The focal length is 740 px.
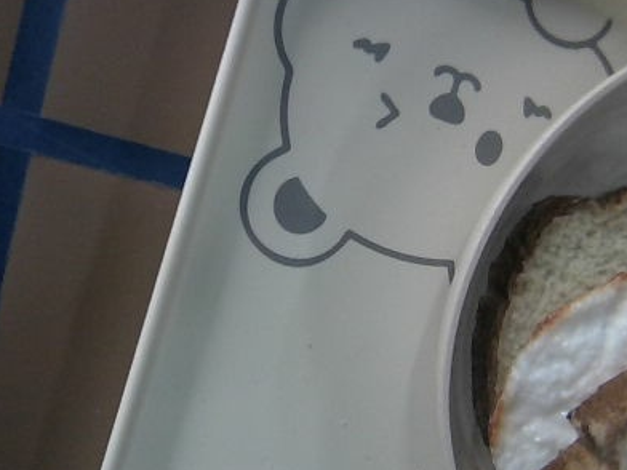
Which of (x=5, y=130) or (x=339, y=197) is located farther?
(x=339, y=197)

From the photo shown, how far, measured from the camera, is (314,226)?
0.699ft

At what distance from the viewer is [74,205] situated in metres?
0.195

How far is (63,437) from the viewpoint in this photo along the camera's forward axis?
206 millimetres

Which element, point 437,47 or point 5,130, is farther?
point 437,47

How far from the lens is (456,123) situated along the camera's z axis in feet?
0.727

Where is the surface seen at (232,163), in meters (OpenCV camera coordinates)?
(-0.022, -0.020, 0.203)

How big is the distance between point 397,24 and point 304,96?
0.111 ft

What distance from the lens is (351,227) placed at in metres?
0.216

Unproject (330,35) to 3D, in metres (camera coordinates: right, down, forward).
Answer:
(0.005, -0.055, 0.207)

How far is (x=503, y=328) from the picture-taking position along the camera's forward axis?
0.211m

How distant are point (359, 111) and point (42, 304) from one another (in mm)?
104

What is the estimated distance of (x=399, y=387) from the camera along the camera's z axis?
22.8cm

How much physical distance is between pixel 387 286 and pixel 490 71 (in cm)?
7.0

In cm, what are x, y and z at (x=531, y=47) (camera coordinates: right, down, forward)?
(6.4, -5.6, 22.4)

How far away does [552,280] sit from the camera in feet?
0.695

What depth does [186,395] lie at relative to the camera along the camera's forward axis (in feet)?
0.688

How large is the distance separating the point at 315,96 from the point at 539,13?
72 millimetres

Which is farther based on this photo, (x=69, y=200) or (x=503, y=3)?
(x=503, y=3)

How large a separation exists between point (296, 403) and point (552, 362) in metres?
0.072
